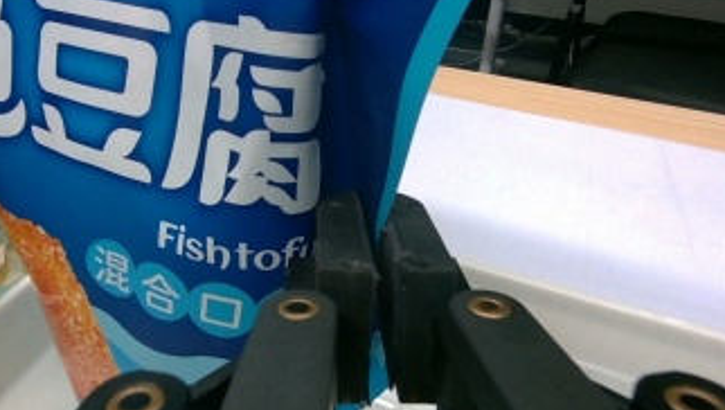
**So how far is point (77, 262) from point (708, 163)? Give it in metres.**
0.364 m

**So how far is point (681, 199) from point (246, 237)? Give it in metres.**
0.292 m

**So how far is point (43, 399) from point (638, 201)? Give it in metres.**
0.325 m

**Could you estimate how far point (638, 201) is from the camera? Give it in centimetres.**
30.0 cm

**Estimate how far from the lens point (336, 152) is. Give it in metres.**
0.098 m

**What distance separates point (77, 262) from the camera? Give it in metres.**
0.111 m

